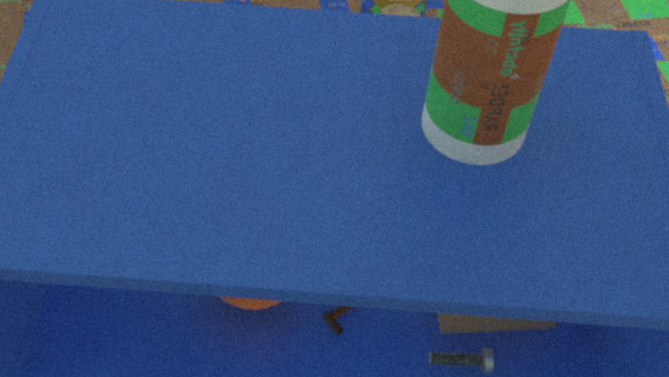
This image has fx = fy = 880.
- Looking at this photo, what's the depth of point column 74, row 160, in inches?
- 17.6 in
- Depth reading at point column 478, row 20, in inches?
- 15.5 in
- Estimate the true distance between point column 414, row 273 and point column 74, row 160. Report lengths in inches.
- 7.2 in
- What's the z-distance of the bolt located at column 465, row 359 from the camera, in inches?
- 21.1 in
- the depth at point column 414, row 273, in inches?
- 16.3 in
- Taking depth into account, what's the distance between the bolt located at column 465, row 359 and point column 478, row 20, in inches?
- 9.0 in
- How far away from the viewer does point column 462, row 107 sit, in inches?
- 17.1 in
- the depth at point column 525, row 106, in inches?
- 17.1 in
